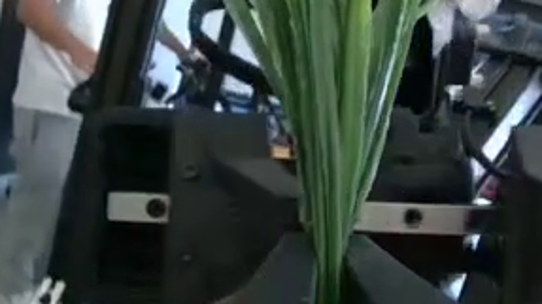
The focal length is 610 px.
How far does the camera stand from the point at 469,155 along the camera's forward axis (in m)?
0.208

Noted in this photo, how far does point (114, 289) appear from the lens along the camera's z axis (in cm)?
18.5

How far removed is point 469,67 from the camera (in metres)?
0.218

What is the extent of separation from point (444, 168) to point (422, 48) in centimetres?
4.4

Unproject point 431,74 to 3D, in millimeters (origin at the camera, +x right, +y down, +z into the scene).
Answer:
(56, -27, 212)

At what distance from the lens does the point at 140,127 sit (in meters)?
0.187

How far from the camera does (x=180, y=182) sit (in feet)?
0.585

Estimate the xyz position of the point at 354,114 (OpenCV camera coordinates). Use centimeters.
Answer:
(1.4, -0.6, 10.3)

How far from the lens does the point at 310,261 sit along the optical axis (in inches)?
3.66

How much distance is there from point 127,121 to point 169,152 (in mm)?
15

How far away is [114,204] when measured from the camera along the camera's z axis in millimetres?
187

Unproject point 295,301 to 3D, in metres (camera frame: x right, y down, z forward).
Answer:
(0.003, 0.019, 0.078)

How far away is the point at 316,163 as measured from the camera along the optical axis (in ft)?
0.334

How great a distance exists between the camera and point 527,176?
0.168 meters

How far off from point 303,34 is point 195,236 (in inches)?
3.58

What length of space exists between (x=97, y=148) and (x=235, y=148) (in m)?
0.044
